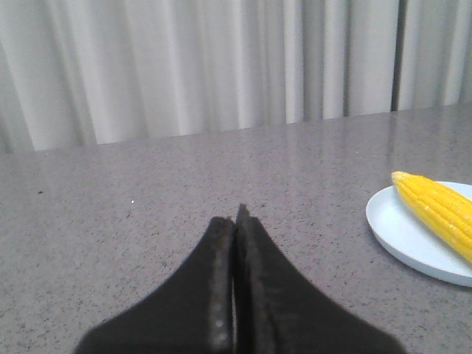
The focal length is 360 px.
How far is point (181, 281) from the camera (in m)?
0.079
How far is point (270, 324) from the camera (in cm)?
6.5
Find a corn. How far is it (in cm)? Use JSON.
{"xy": [445, 210], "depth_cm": 37.1}
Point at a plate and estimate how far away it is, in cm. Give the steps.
Location: (397, 228)
Endpoints: (370, 198), (455, 284)
Size in pixels = √((455 - 370)² + (284 - 198)²) = 121 px
Physical size ≈ 13.2 cm
Depth = focal length × physical size / size in pixels = 360 × 13.2 / 121 = 39.3 cm
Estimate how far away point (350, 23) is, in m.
0.765
